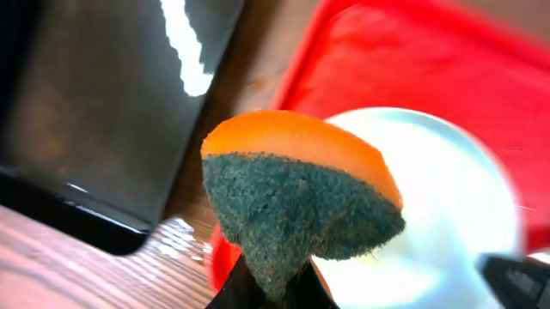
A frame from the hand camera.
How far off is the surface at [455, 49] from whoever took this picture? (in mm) Depth: 225 mm.
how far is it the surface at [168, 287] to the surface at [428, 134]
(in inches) About 10.4 in.
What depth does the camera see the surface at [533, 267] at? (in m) Approximately 0.172 m.
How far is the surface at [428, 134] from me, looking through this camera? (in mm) About 218 mm.
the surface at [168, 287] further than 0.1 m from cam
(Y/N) Y
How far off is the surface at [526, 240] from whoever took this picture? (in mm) About 234 mm from the camera.
